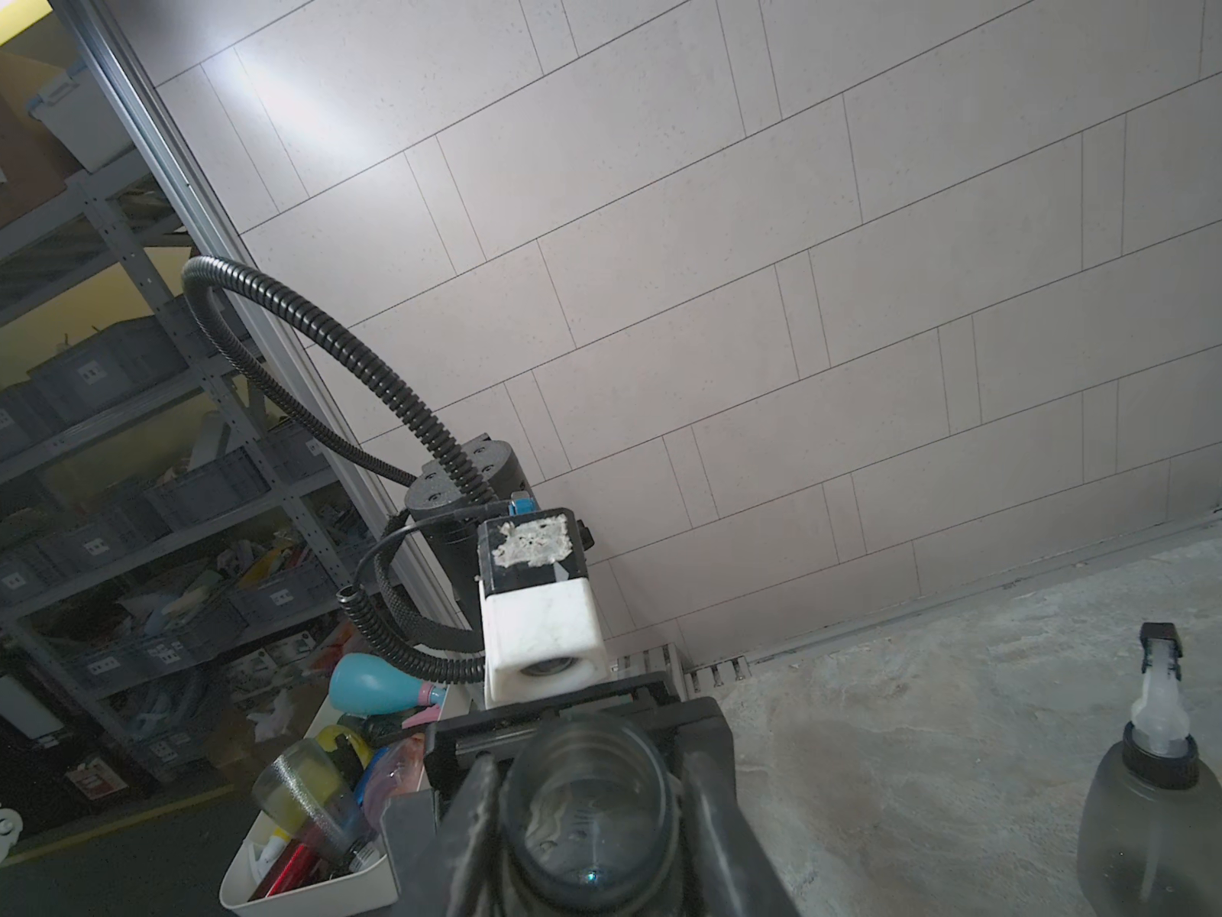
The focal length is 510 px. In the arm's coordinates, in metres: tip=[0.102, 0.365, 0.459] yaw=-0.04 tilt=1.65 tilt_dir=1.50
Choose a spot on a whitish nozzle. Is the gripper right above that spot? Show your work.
Whitish nozzle: at (1159, 717)
Where the gripper would land: (593, 780)
Offset right in the image: about 0.260 m
Offset up in the image: about 0.170 m
Image right, in the arm's axes = (cos(yaw), sin(yaw)) = (cos(-0.04), sin(-0.04)) = (0.999, -0.040)
Image up, in the arm's axes = (-sin(yaw), cos(yaw)) = (0.040, 0.999)
Move = offset right * image right + offset up * image up = 0.260 * (0.999, -0.040) + 0.170 * (0.040, 0.999) = (0.267, 0.159) m
Target = tip + move = (0.102, 0.365) + (0.267, 0.159) = (0.369, 0.524) m
Length of the move = sqrt(0.267^2 + 0.159^2) = 0.311 m
Lined up (within 0.02 m)? 0.311 >= 0.02, so no
